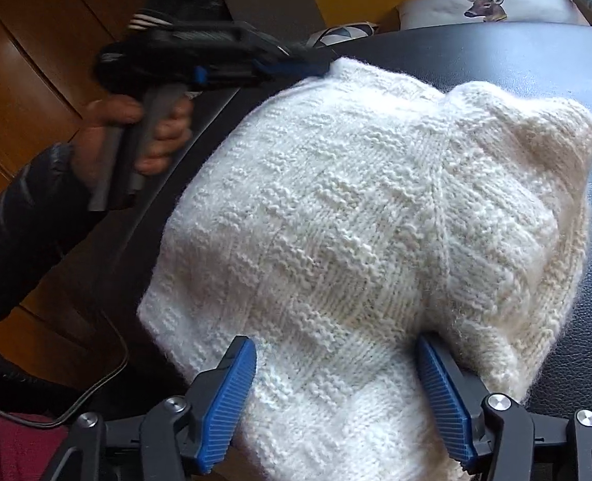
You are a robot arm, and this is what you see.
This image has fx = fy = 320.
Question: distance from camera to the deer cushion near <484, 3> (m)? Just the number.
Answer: 0.527

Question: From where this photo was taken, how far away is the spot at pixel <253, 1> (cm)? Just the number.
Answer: 98.7

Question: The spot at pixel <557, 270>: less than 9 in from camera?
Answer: yes

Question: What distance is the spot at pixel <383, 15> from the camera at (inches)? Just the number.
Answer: 32.5

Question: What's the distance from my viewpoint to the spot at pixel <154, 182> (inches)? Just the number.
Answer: 21.7

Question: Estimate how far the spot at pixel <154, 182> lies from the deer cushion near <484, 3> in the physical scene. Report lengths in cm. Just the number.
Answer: 87.1

